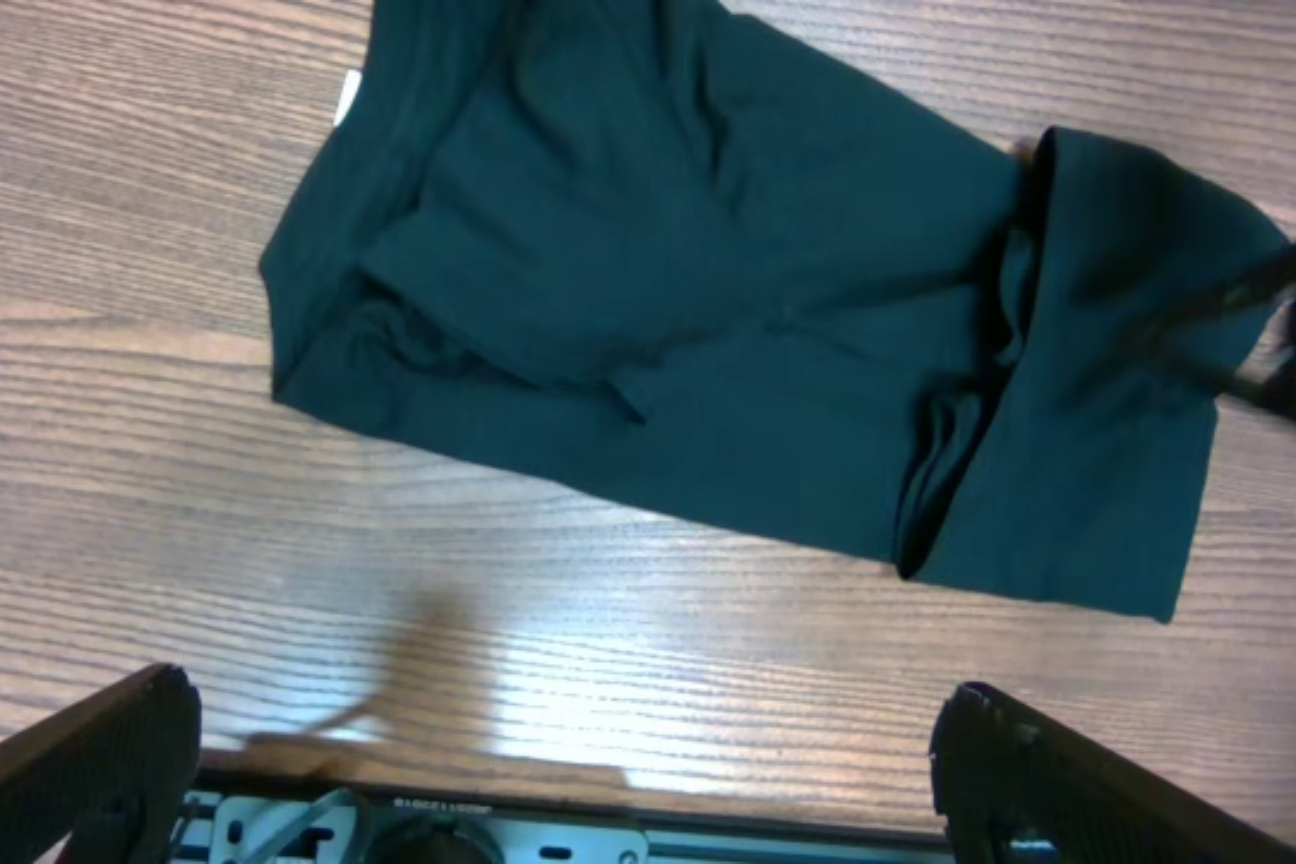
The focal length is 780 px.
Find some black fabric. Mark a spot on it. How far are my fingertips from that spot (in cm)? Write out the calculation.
Where the fingertips would meet: at (564, 709), depth ≈ 9.5 cm
Black fabric: at (668, 277), depth ≈ 37.5 cm
Forward = object depth - fingertip depth = 37.5 - 9.5 = 28.0 cm
Right of the fingertips ≈ 4.7 cm
Down from the fingertips ≈ -10.9 cm
Total distance = √(forward² + right² + down²) = √(28.0² + 4.7² + (-10.9)²) = 30.4 cm
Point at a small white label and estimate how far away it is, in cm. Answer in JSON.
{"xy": [354, 75], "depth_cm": 35.0}
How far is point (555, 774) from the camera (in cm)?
39.4
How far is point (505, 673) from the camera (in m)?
0.386
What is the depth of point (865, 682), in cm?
41.4
